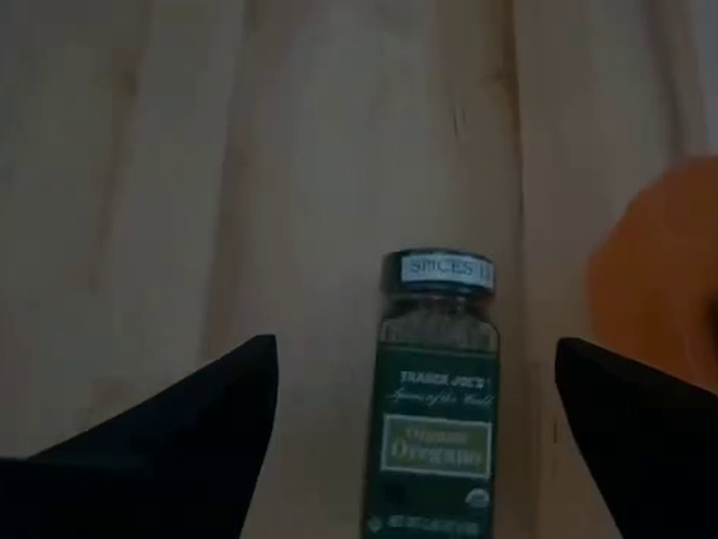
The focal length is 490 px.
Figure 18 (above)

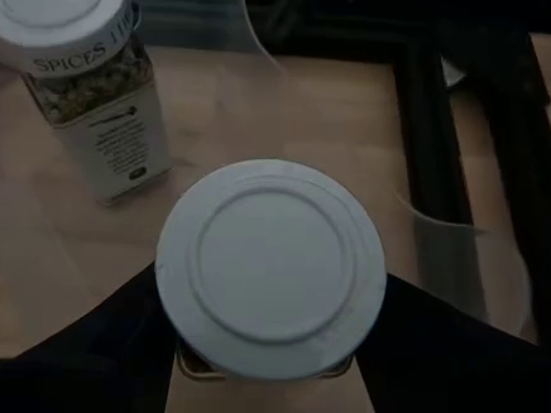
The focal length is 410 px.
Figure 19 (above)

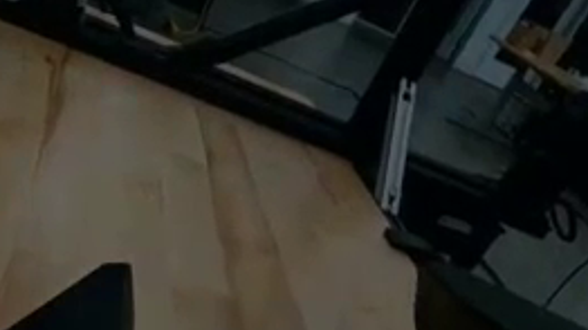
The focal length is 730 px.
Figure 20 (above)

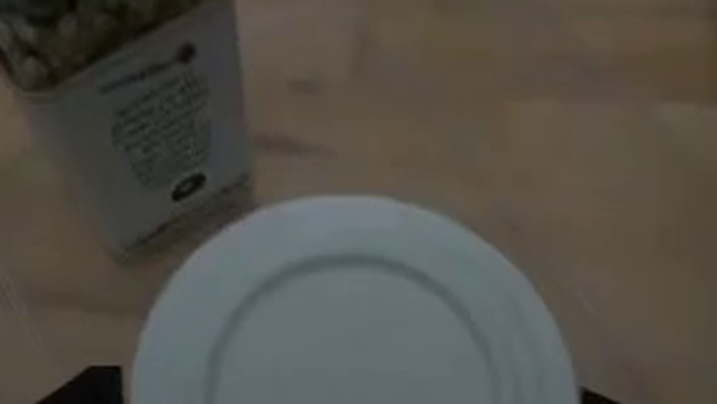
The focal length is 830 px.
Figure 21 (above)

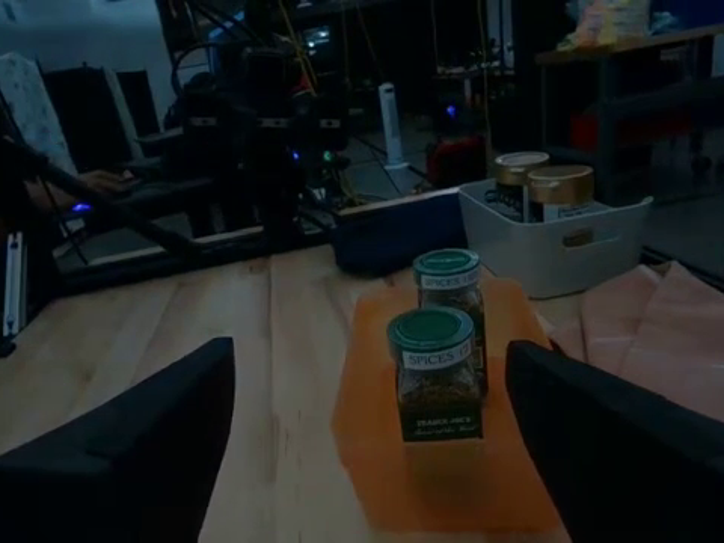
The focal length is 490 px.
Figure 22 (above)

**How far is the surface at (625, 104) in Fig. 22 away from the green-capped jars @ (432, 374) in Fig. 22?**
2992 mm

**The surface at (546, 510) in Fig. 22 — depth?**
258 mm

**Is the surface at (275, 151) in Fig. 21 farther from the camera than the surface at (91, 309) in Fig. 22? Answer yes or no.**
no

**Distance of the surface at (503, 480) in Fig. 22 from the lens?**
251 mm

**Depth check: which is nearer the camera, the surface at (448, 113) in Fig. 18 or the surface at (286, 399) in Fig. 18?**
the surface at (286, 399) in Fig. 18

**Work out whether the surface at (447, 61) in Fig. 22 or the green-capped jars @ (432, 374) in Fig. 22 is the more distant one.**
the surface at (447, 61) in Fig. 22

